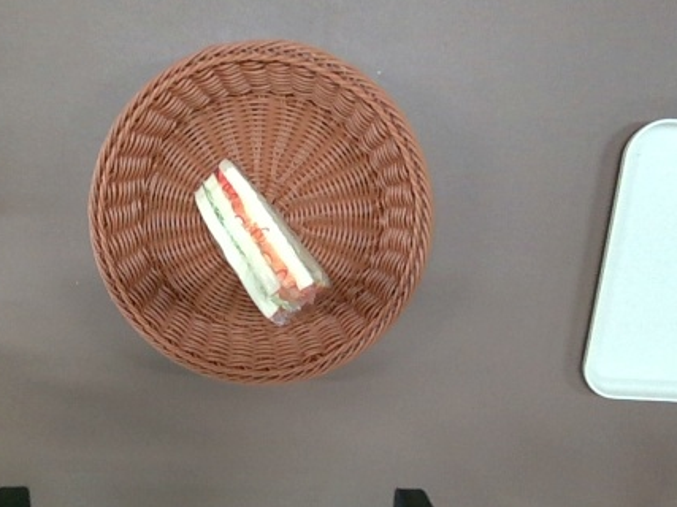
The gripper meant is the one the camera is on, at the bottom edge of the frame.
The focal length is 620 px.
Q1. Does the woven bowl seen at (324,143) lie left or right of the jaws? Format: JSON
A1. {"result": "right"}

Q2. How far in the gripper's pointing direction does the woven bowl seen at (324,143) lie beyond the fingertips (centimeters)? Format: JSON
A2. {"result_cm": 40.9}

